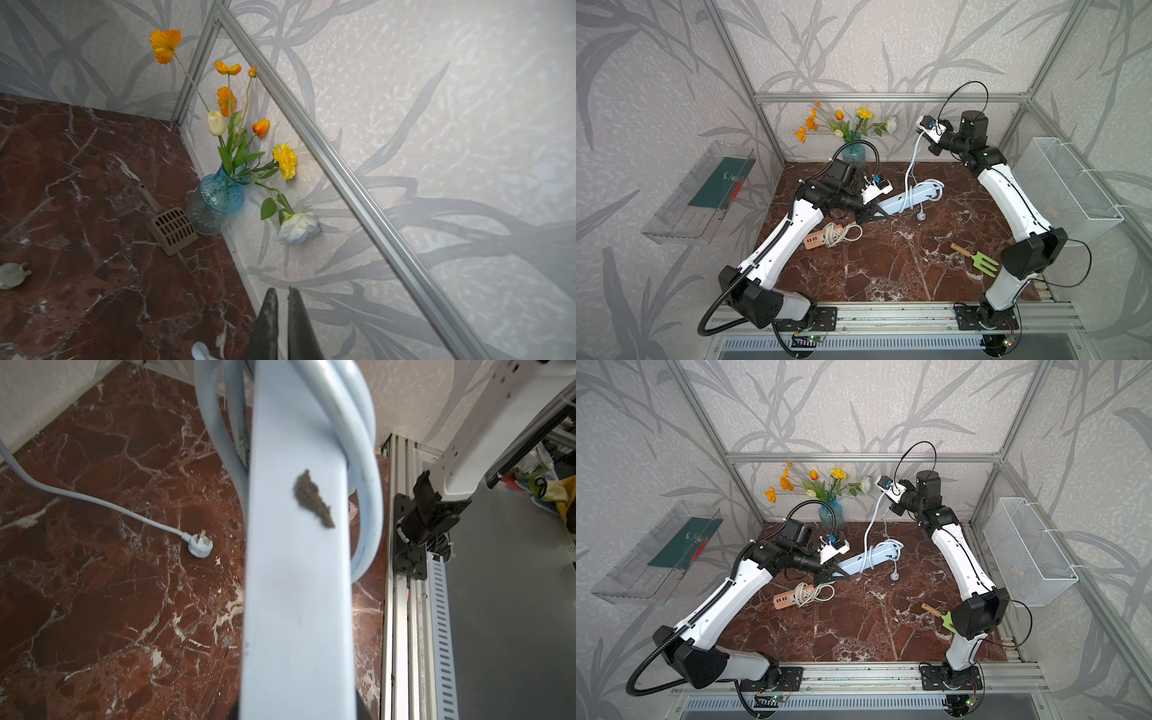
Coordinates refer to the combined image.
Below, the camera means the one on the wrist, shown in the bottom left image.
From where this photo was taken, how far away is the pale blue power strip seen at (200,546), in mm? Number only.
411

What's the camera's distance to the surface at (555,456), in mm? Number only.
903

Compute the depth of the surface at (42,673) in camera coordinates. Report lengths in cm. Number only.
31

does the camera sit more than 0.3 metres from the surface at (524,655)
Yes

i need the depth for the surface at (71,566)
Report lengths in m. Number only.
0.38

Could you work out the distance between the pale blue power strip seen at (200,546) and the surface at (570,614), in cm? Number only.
80

